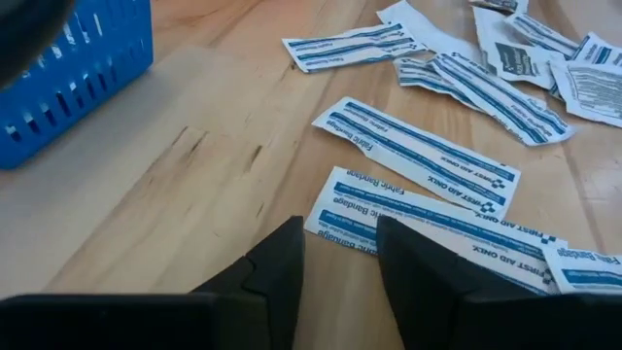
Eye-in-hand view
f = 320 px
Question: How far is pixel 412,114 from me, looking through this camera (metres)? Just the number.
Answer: 0.163

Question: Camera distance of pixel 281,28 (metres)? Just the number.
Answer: 0.217

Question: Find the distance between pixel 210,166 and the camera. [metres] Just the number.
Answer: 0.131

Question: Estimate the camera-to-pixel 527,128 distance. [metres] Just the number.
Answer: 0.158

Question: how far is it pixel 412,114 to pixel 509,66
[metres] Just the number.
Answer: 0.085

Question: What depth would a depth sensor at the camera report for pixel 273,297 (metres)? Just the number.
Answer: 0.061

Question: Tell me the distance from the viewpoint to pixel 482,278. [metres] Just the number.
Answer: 0.064

